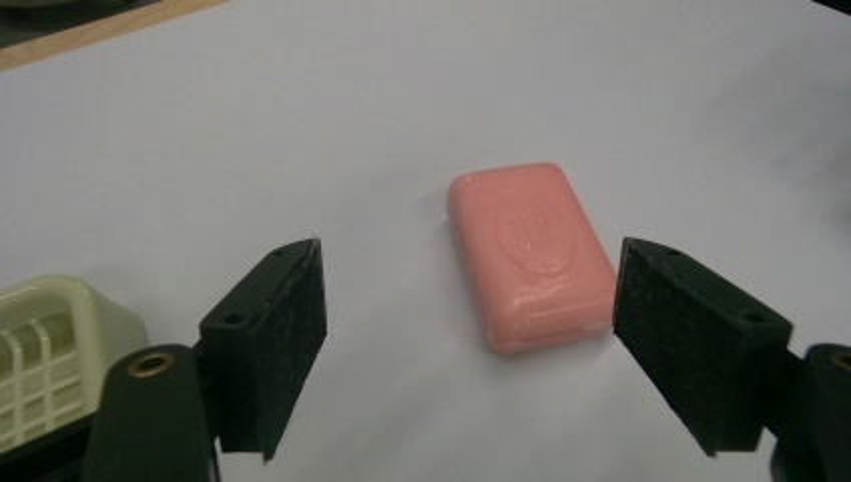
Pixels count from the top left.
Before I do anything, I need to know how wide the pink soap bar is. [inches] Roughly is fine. 2
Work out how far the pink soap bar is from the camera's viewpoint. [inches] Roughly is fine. 6
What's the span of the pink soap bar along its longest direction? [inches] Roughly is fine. 3
